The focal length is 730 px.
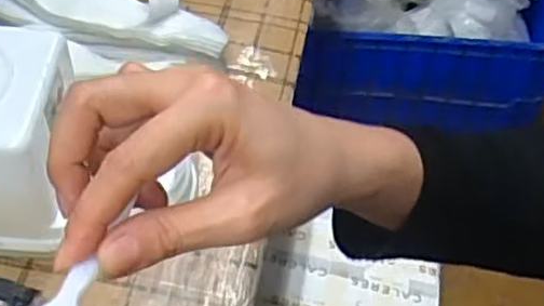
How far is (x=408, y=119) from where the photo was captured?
1502 millimetres

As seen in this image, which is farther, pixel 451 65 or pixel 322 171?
pixel 451 65

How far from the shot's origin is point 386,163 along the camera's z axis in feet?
1.035

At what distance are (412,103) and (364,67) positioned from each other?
158 mm

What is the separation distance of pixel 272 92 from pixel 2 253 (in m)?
0.230

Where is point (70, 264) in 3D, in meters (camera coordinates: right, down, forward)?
(-0.069, 0.038, 0.252)

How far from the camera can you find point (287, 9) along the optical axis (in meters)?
0.626

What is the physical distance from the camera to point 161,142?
254 mm

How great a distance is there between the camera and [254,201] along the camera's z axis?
0.883ft

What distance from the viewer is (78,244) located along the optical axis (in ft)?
0.828

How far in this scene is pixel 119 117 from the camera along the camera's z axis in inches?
10.70

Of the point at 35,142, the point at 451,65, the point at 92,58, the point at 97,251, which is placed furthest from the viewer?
the point at 451,65

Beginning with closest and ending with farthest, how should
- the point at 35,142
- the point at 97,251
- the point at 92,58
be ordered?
the point at 97,251
the point at 35,142
the point at 92,58

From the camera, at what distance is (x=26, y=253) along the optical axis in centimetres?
44.6

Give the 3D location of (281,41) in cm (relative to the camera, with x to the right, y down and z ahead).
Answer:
(0.8, -9.2, 59.7)

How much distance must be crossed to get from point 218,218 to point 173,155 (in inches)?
1.15

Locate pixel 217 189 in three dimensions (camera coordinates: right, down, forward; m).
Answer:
(-0.020, 0.014, 0.274)

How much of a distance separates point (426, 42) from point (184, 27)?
2.958 feet

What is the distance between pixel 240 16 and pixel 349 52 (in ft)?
2.481

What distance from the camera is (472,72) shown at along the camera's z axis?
4.680 ft

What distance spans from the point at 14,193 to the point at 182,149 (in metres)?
0.189

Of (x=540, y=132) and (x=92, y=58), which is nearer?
(x=540, y=132)
